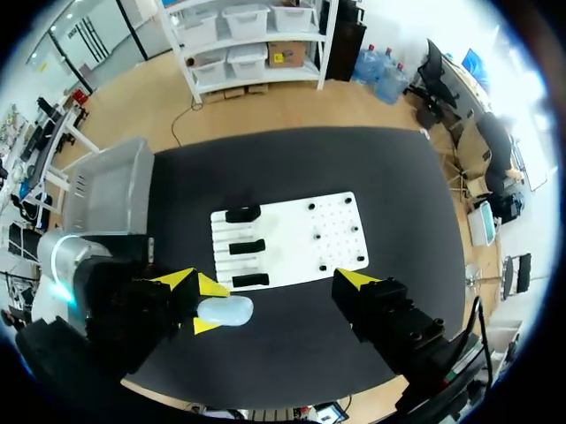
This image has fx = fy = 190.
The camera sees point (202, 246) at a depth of 0.352 metres.
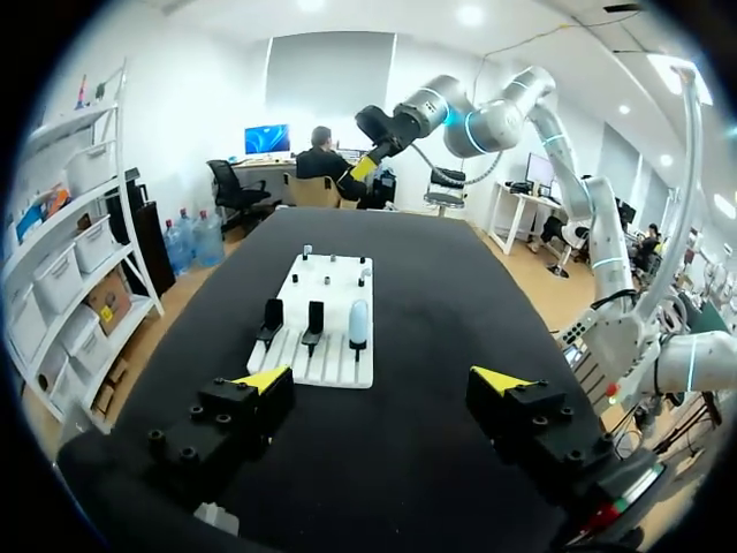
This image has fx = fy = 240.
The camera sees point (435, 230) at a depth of 0.710 metres.
